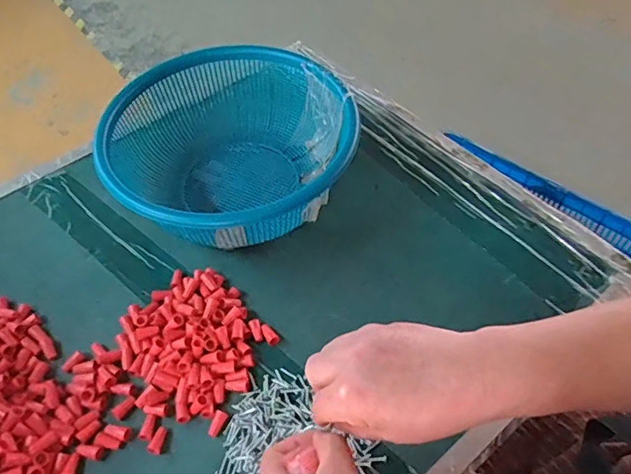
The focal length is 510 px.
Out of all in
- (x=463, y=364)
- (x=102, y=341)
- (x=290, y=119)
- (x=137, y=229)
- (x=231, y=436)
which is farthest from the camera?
(x=290, y=119)

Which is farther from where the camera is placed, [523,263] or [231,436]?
[523,263]

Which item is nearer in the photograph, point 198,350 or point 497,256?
point 198,350

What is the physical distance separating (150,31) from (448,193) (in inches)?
80.34

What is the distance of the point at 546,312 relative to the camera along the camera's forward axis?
543 millimetres

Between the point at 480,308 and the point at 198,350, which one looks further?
the point at 480,308

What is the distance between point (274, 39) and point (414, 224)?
1942 mm

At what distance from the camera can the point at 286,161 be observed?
677mm

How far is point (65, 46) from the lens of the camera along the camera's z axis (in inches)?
87.55

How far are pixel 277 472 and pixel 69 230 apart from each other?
41.8cm

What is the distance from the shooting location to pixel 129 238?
60.8 centimetres

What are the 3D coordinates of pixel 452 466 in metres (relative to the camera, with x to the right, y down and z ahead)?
(0.119, 0.200, 0.448)

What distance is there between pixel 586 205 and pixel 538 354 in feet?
3.285

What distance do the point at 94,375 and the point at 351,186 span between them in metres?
0.364

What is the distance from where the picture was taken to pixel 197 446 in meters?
0.465

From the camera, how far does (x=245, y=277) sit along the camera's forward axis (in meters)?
0.570

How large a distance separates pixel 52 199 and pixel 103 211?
0.073 meters

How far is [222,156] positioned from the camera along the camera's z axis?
681 mm

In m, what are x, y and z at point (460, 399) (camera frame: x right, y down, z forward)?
(0.088, 0.098, 0.310)

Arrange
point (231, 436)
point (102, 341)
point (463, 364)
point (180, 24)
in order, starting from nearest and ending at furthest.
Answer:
point (463, 364)
point (231, 436)
point (102, 341)
point (180, 24)

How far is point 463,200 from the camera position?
2.079ft

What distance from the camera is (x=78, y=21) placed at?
244.1 cm

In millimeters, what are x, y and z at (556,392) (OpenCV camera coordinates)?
(142, 92, 304)
